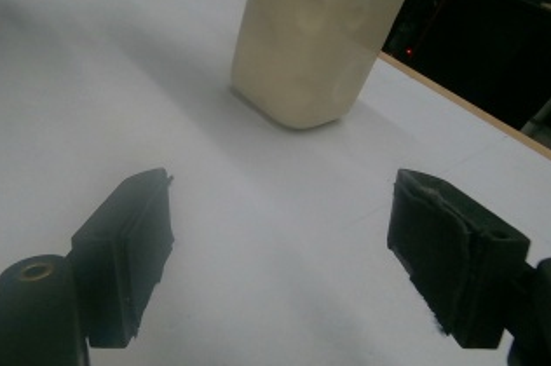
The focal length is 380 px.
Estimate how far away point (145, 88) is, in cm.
26.3
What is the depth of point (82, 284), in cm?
6.9
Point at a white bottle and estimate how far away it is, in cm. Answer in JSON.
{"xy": [319, 18], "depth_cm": 21.5}
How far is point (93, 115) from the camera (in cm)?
22.4
